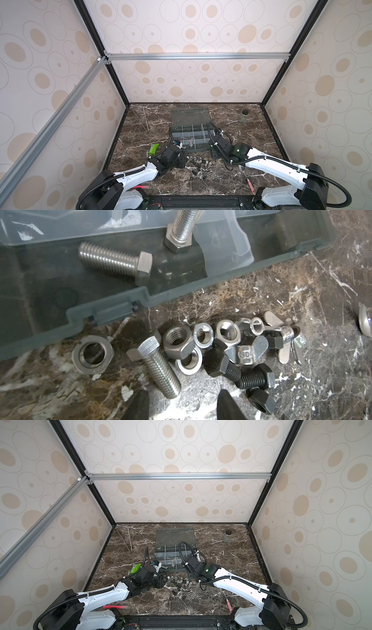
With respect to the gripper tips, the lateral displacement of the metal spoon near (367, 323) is 30 centimetres to the right.
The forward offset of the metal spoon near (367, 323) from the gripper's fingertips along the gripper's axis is 16 centimetres.
